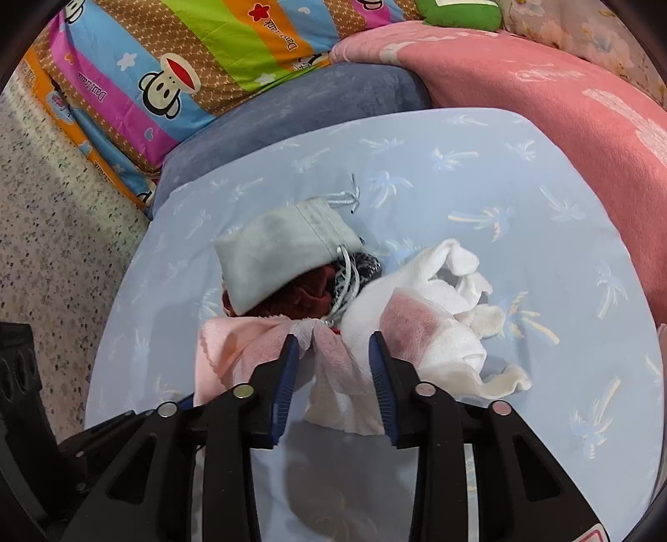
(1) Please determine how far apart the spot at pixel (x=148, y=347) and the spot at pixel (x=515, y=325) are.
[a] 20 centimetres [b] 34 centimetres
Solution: b
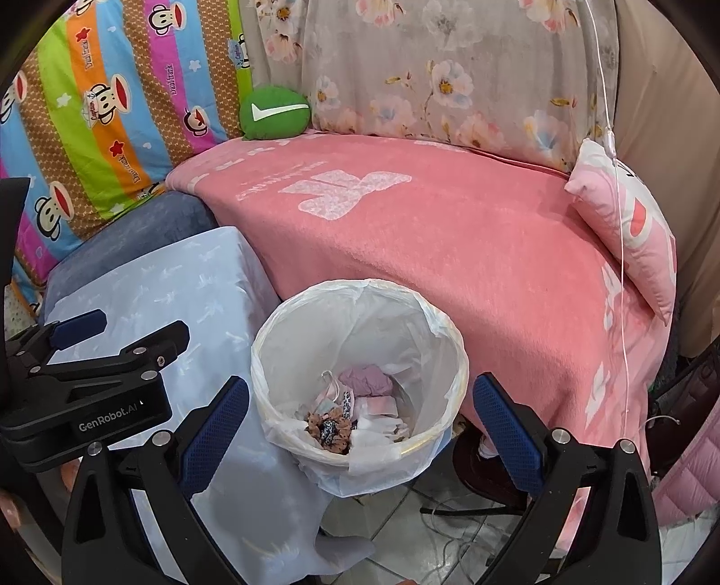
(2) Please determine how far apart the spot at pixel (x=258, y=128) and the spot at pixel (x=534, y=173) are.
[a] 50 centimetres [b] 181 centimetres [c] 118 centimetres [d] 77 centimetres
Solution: c
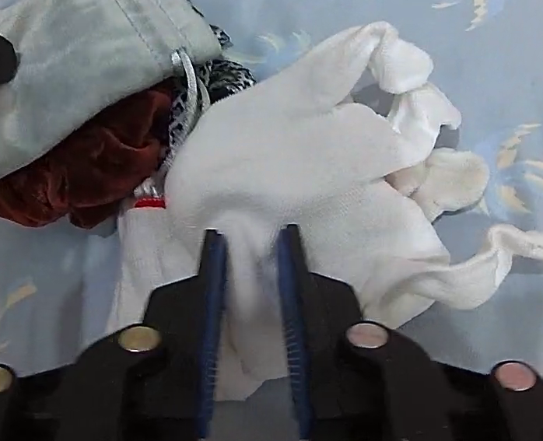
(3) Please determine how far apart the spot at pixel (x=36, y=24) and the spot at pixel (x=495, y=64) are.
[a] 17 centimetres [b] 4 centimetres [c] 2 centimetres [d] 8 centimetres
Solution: a
